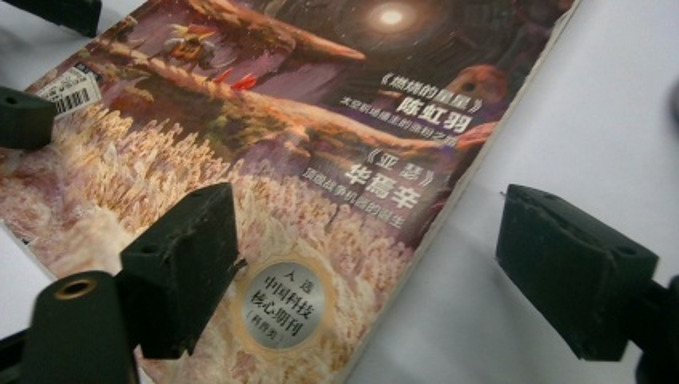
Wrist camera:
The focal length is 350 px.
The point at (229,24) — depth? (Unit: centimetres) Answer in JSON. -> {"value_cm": 16.4}
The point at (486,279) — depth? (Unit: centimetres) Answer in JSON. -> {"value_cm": 10.3}
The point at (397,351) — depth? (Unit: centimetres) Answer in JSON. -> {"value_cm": 9.6}
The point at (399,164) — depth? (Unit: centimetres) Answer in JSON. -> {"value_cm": 11.5}
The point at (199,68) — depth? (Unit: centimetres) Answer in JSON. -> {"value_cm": 15.1}
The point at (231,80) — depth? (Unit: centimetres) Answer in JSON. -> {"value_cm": 14.5}
